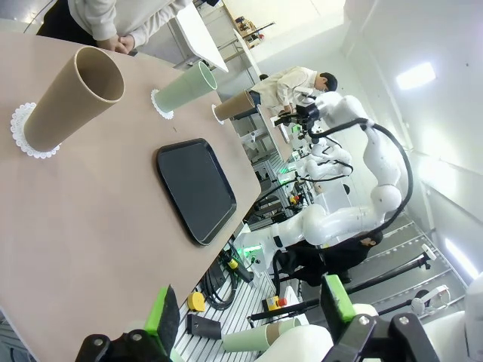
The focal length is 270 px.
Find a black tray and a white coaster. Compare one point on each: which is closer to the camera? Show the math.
Black tray: pixel (192, 175), depth ~ 73.6 cm
White coaster: pixel (20, 116), depth ~ 30.2 cm
Comparison: 30.2 < 73.6
Closer: white coaster
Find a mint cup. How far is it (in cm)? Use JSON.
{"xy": [197, 82], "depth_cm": 67.8}
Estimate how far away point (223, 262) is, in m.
0.973
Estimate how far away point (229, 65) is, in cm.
383.1
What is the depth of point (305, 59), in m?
4.524
